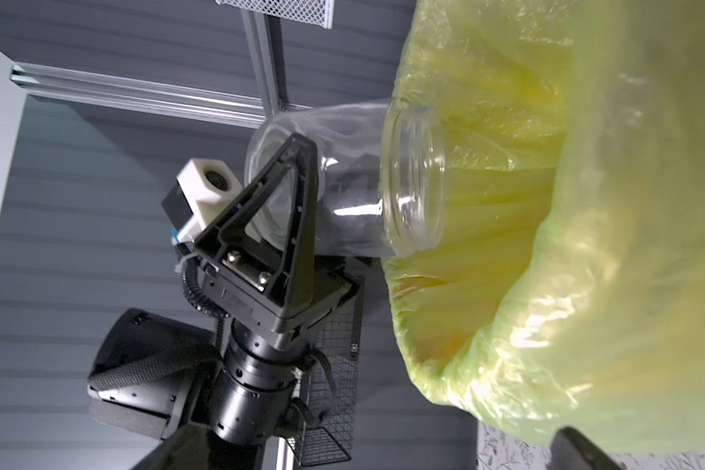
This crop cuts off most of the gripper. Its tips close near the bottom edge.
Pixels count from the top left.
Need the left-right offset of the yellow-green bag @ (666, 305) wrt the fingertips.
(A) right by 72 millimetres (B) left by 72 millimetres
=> (A)
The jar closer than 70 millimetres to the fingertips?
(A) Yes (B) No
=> (B)
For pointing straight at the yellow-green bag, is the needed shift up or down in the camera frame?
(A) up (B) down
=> (A)
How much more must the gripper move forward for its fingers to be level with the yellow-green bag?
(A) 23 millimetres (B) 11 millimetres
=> (B)
